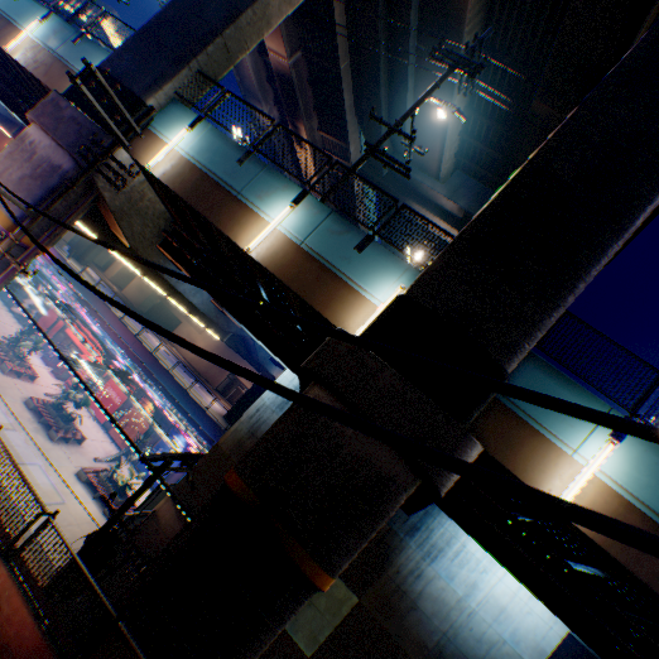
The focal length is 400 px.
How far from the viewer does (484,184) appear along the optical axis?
28.1 m

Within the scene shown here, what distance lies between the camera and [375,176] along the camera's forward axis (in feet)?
102

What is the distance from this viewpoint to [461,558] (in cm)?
1590

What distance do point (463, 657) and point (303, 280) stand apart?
15.3 metres

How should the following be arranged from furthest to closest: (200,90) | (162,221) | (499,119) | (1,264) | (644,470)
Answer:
(499,119), (162,221), (200,90), (1,264), (644,470)

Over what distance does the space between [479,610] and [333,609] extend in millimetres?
5679

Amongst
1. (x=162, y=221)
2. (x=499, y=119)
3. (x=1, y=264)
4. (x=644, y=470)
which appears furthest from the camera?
(x=499, y=119)

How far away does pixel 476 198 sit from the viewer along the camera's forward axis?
27.6 metres

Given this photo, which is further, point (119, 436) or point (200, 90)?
point (119, 436)

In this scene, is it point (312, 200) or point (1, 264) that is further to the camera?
point (1, 264)

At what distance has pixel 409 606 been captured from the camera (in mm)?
15531

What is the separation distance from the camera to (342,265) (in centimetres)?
1122

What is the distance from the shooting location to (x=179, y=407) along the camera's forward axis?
103 ft

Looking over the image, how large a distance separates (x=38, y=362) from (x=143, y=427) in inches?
435

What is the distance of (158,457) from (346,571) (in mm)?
9869

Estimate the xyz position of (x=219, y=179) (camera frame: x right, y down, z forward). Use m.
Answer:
(-3.52, -4.66, 12.94)

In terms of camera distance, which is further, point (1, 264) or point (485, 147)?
point (485, 147)

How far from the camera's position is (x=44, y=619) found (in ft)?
22.5

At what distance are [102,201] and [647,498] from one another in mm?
17501

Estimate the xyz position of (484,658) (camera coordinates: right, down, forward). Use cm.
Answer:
(580, 1241, 1464)

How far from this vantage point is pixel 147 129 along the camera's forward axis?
46.6 ft

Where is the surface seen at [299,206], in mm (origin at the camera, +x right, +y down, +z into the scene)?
(-906, -3563, 12110)

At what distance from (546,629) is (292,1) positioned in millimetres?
25171
